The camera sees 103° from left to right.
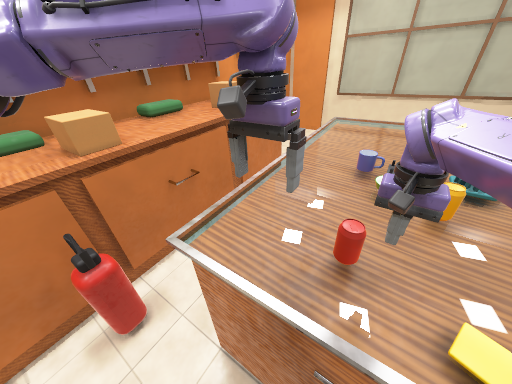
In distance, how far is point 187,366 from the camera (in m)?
1.037

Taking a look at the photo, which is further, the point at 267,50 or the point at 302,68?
the point at 302,68

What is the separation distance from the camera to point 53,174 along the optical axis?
0.934 metres

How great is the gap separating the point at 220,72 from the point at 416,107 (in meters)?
3.098

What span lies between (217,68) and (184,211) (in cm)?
191.7

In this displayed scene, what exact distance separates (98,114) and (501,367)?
5.320ft

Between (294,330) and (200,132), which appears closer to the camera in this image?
(294,330)

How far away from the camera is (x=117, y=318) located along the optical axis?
41.85 inches

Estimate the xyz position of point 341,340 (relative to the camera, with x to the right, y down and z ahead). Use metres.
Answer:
(0.166, 0.288, 0.394)

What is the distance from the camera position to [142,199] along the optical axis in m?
1.321

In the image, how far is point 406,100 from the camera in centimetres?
328.5

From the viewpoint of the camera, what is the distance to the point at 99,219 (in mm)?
1171

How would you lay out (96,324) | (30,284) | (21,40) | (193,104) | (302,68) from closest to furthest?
(21,40)
(30,284)
(96,324)
(193,104)
(302,68)

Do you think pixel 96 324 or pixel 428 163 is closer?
pixel 428 163

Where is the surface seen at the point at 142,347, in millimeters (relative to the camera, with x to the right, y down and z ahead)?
(-624, 854, 1118)

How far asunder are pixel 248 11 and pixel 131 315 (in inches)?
56.44

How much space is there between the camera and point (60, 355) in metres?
1.106

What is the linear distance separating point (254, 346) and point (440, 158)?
85.3 cm

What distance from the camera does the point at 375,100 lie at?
3.518 metres

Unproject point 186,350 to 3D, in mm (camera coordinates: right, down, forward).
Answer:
(-374, 853, 1095)

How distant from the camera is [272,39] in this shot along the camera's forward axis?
0.224 m

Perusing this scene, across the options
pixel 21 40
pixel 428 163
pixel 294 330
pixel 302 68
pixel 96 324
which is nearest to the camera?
pixel 21 40

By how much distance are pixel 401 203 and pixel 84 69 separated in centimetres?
42.2
